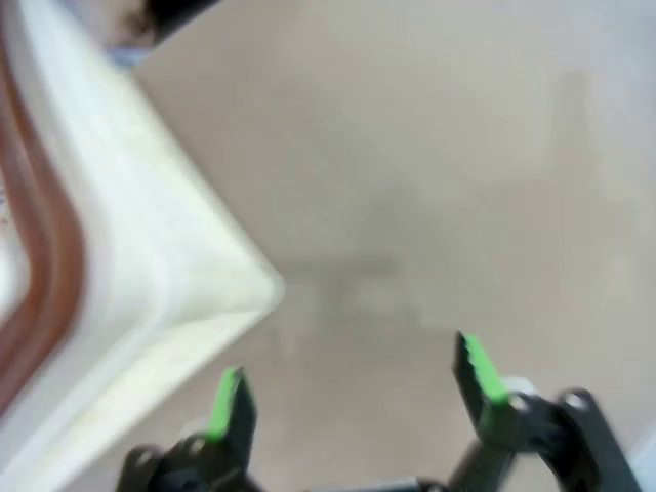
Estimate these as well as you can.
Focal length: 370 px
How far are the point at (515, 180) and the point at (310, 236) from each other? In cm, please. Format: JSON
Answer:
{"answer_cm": 16.4}
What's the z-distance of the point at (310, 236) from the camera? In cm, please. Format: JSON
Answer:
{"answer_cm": 26.0}
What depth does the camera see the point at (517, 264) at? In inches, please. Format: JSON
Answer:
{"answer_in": 10.0}
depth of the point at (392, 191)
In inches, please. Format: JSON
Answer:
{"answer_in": 10.3}
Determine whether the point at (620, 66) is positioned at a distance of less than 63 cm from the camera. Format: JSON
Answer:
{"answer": true}
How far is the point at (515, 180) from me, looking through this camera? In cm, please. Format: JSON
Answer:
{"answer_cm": 25.9}
